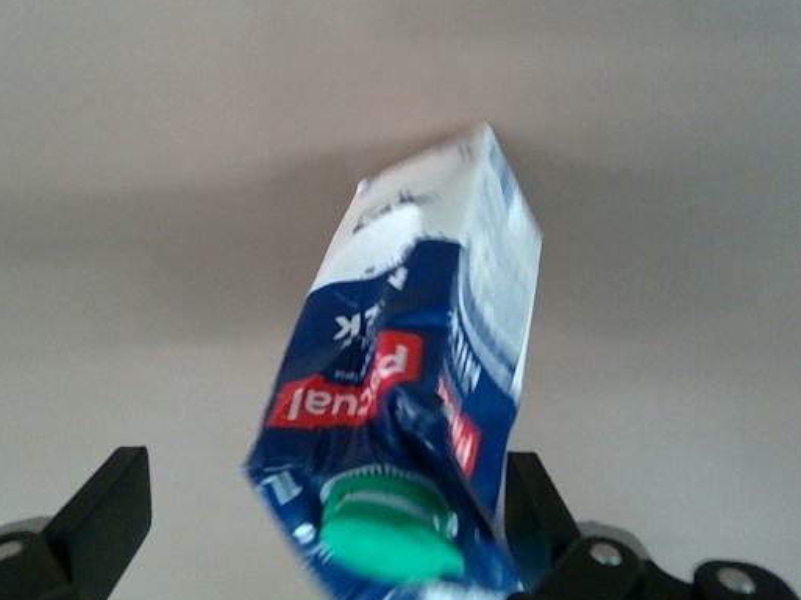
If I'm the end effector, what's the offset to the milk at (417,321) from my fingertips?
To get to the milk at (417,321): 2.4 cm to the right, 3.6 cm up and 1.8 cm forward.
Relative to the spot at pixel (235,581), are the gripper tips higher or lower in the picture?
In the picture, the gripper tips appear higher than the spot at pixel (235,581).
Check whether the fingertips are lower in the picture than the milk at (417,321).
Yes.
